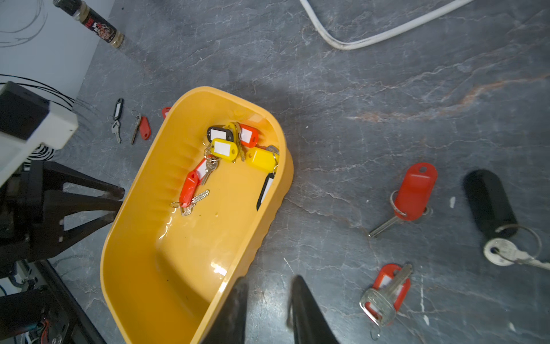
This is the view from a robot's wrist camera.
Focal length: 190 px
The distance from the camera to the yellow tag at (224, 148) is 24 cm.
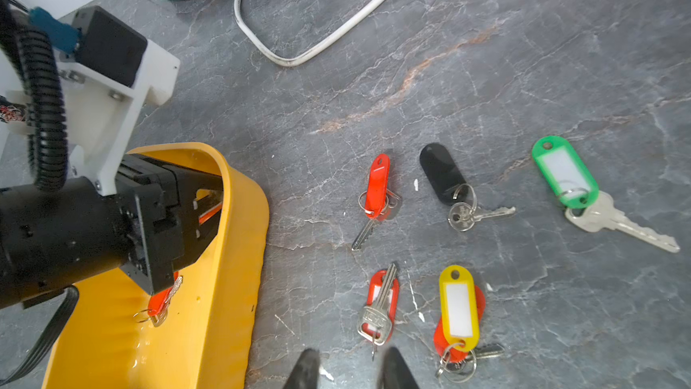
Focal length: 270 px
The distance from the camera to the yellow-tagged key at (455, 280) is 18 cm.
